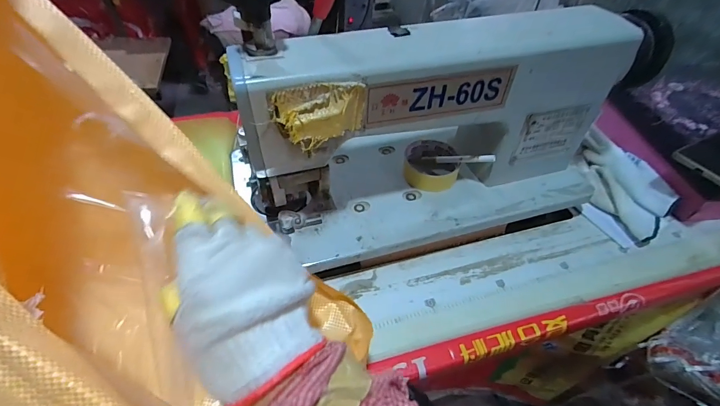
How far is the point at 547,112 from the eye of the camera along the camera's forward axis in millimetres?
443

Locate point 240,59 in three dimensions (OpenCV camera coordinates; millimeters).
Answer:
(-110, -132, 328)

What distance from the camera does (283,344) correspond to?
22.3 centimetres

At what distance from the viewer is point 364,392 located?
0.223 metres

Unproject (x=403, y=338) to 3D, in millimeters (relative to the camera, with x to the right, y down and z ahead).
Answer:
(51, 158, 416)

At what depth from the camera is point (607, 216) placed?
54.2cm

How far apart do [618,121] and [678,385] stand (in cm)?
44.8

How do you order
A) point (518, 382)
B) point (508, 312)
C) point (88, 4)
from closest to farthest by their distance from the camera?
1. point (508, 312)
2. point (518, 382)
3. point (88, 4)

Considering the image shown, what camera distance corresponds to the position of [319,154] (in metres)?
0.381

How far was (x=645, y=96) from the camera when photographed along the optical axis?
0.615 meters

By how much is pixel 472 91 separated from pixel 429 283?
9.48 inches

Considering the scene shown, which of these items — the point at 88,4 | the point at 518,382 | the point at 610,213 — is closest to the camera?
the point at 610,213

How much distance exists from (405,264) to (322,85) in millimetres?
264

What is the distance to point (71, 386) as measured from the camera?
15.2 centimetres

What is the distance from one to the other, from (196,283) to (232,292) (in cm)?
2.2

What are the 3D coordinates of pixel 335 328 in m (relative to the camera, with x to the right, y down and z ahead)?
(-0.022, 0.114, 0.325)

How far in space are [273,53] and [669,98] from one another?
0.664 m

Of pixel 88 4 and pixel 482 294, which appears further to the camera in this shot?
pixel 88 4

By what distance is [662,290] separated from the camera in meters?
0.491

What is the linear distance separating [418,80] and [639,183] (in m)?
0.464

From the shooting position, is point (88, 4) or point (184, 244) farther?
point (88, 4)

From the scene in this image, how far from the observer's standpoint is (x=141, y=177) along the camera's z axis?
0.998 ft

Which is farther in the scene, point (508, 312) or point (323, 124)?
point (508, 312)
